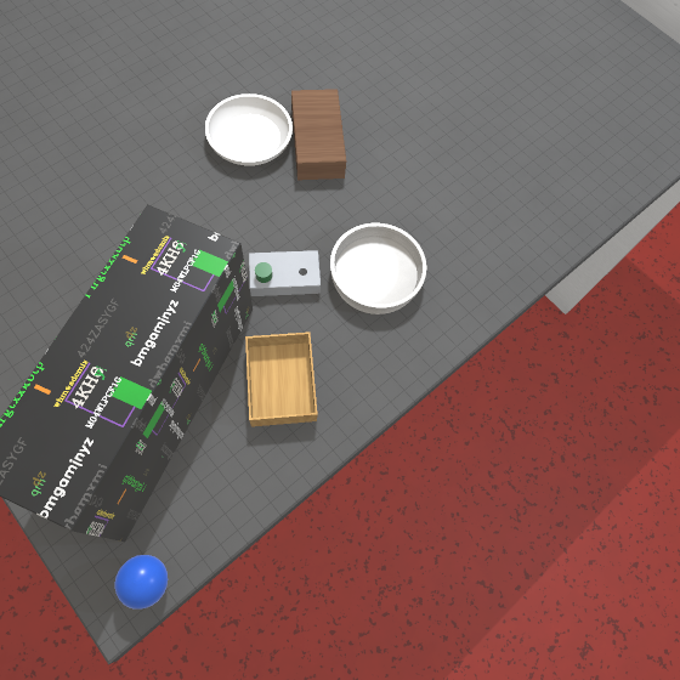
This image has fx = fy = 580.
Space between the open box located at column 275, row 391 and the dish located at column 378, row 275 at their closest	5 cm
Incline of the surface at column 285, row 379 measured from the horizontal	0 degrees
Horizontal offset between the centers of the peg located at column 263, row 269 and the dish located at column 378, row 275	11 cm
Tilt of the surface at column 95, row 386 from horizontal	0 degrees
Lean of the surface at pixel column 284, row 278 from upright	90 degrees
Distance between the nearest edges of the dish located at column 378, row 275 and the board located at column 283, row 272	1 cm
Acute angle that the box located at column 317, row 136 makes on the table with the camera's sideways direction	85 degrees
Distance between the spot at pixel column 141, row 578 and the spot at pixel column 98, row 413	14 cm
